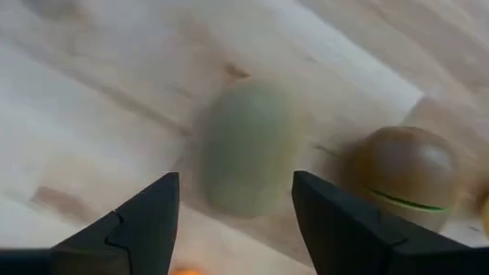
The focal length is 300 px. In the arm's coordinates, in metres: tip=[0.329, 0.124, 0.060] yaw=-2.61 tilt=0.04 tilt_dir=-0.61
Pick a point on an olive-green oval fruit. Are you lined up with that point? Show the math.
Olive-green oval fruit: at (248, 146)
Where the gripper would land: (233, 124)
Gap right in the picture ≈ 0.009 m
Gap up in the picture ≈ -0.014 m
Picture right, in the arm's axes = (cos(yaw), sin(yaw)) = (cos(-2.61), sin(-2.61)) = (-0.862, -0.507)
Picture up, in the arm's axes = (-sin(yaw), cos(yaw)) = (0.507, -0.862)
Move = gap right × picture right + gap up × picture up = 0.009 × (-0.862, -0.507) + (-0.014) × (0.507, -0.862) = (-0.015, 0.008) m
Target = tip + move = (0.329, 0.124) + (-0.015, 0.008) = (0.314, 0.132) m
Length of the move = √((-0.015)² + 0.008²) = 0.017 m
Lined up (within 0.02 m)? 0.017 < 0.02, so yes
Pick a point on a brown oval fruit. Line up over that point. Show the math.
Brown oval fruit: at (404, 169)
Where the gripper would land: (233, 124)
Gap right in the picture ≈ 0.083 m
Gap up in the picture ≈ -0.014 m
Picture right, in the arm's axes = (cos(yaw), sin(yaw)) = (cos(-2.61), sin(-2.61)) = (-0.862, -0.507)
Picture up, in the arm's axes = (-sin(yaw), cos(yaw)) = (0.507, -0.862)
Move = gap right × picture right + gap up × picture up = 0.083 × (-0.862, -0.507) + (-0.014) × (0.507, -0.862) = (-0.079, -0.030) m
Target = tip + move = (0.329, 0.124) + (-0.079, -0.030) = (0.250, 0.094) m
Length of the move = √((-0.079)² + (-0.030)²) = 0.085 m
Already lined up (within 0.02 m)? 0.085 ≥ 0.02, so no
